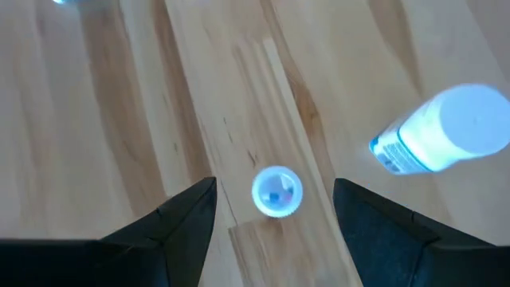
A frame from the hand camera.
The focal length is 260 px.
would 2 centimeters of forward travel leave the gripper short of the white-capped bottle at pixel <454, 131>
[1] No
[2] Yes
[2] Yes
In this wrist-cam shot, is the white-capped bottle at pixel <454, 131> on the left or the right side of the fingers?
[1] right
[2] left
[1] right
